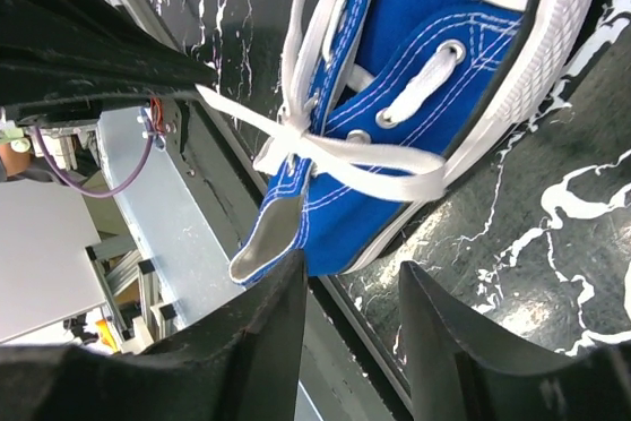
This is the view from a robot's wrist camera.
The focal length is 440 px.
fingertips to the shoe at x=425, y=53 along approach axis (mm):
58
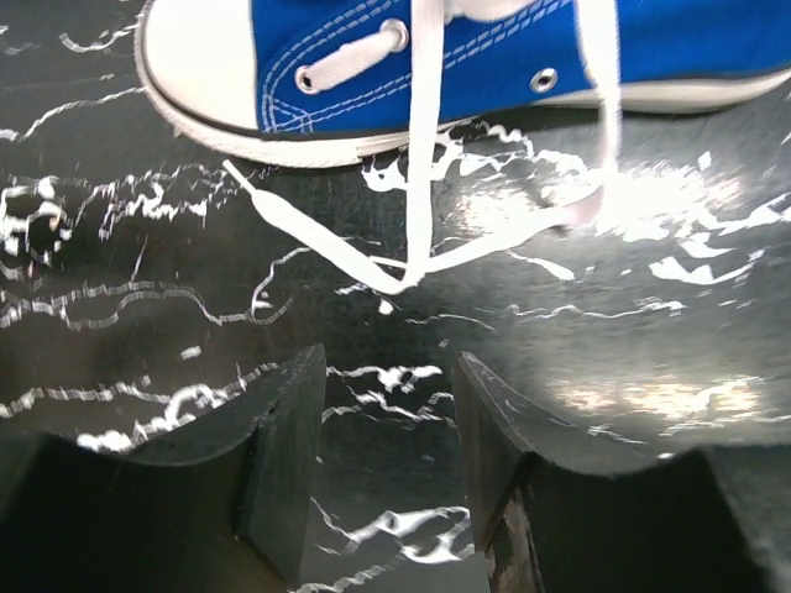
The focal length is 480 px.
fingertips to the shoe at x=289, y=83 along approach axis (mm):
83
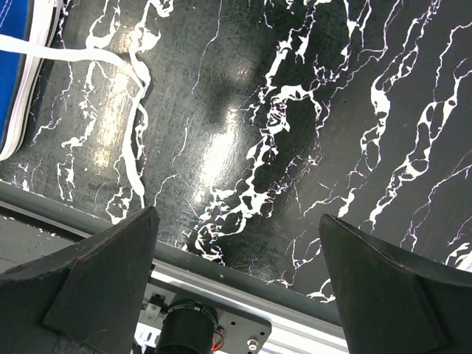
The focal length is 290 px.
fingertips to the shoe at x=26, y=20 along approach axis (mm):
167
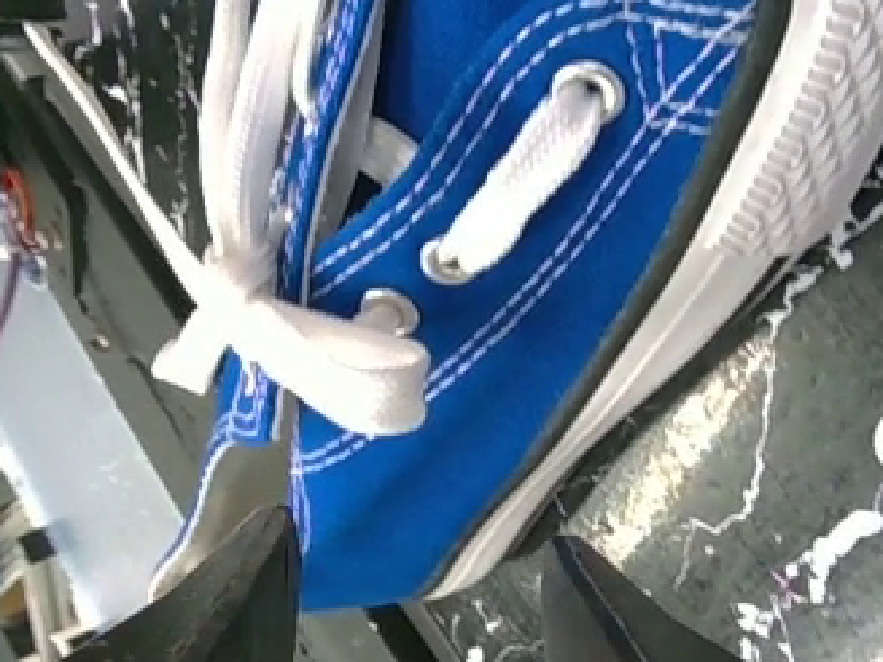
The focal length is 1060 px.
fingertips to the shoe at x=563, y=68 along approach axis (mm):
41
